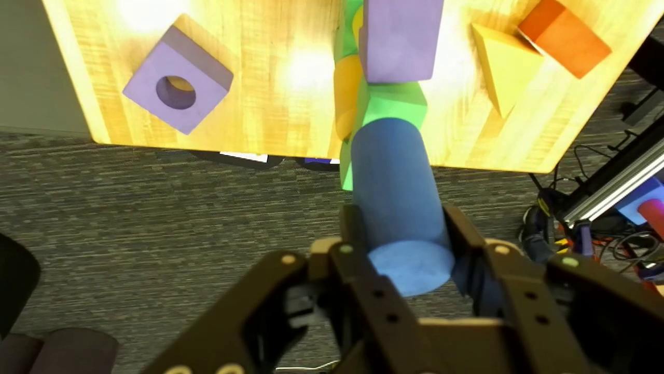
**Give the 3D distance separating the spot at <371, 265> and the spot at <100, 201>. A rough figure will do. Say it as you would aloud.**
two hundred forty-two centimetres

**Next: the spot at <517, 237> or the spot at <580, 263>, which is closer to the camera?**
the spot at <580, 263>

**How far is the spot at <371, 265> from me, looking through this camera? A rough figure will do. Say it as you would aloud.**
twelve centimetres

**For my depth test, please say which of the spot at <100, 201> and the spot at <215, 272> is the farther object.**
the spot at <215, 272>

**Not the pixel distance, the real one: how far is the spot at <517, 237> from the spot at <215, 272>? A rough figure will do. Say it as you would aloud.**
two hundred three centimetres

**Give the depth of the spot at <138, 228> relative to the camera. A rough figure will do. Say it as you would aloud.**
two hundred thirty-one centimetres

**Depth reading at the spot at <438, 317>? A rough figure will do. Say it as you would aloud.**
three hundred twenty-two centimetres

